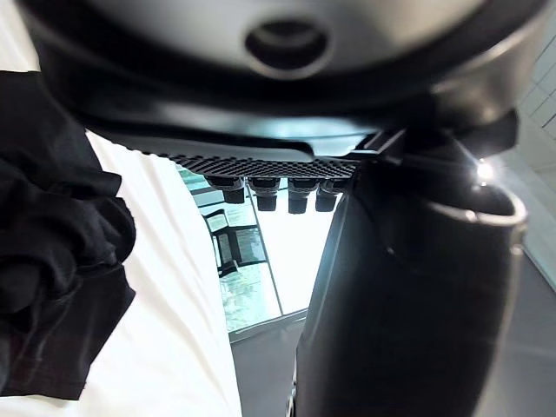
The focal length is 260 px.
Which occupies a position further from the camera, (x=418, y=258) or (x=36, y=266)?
(x=36, y=266)

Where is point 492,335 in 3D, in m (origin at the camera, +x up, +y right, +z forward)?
(-0.020, 0.037, 0.047)

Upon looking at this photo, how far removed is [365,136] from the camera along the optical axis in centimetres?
5.1

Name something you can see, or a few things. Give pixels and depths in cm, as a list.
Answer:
- black cloth (52, 261): 18.3 cm

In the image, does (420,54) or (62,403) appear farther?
(62,403)

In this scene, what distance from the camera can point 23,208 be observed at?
0.592ft

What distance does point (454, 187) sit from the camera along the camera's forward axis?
4.7 centimetres

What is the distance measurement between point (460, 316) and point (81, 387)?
362mm

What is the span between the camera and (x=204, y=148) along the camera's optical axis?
0.060 m

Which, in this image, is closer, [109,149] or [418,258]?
[418,258]

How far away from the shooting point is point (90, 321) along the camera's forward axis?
26.5cm

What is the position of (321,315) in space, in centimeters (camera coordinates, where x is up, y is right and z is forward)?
(-2.4, 0.8, 6.6)

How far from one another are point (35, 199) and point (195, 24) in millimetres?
240

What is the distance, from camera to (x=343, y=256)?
60 mm

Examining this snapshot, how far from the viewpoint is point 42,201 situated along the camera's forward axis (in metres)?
0.201

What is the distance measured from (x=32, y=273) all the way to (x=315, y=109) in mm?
222

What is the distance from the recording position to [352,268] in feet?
0.189

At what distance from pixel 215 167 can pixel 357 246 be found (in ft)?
0.167
